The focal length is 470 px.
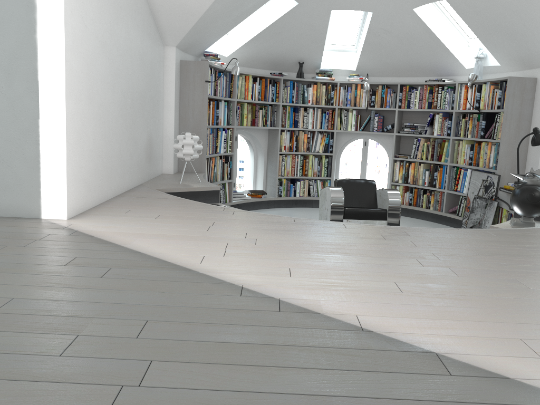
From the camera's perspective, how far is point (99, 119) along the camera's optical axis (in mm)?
3476

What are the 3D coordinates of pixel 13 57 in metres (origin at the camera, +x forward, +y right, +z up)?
(2.86, -1.57, 0.80)

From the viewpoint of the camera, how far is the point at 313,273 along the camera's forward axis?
2.18m

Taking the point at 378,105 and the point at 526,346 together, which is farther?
the point at 378,105

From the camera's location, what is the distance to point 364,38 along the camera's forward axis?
6915 millimetres

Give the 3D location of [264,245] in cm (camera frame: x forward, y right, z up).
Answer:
(263, -3, -32)

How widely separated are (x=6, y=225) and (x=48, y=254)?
2.40ft

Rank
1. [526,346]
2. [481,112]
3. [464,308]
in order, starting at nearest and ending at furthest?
[526,346] → [464,308] → [481,112]

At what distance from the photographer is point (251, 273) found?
214 cm

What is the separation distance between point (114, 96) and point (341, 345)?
9.81ft

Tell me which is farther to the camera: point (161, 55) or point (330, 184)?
point (330, 184)

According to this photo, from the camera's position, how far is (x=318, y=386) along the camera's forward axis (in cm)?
125

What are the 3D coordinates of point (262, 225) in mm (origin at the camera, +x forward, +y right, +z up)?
(3119, -48, -247)

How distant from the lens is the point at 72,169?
3.05 meters

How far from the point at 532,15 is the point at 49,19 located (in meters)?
4.46

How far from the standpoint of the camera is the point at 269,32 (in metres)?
6.51

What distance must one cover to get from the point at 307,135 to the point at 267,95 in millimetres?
925

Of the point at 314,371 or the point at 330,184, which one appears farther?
the point at 330,184

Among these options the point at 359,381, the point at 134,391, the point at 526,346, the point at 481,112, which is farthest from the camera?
the point at 481,112

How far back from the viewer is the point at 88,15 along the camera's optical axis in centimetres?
319

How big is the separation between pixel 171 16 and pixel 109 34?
53.6 inches

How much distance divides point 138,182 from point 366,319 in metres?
3.38

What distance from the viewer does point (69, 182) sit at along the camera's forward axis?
301cm
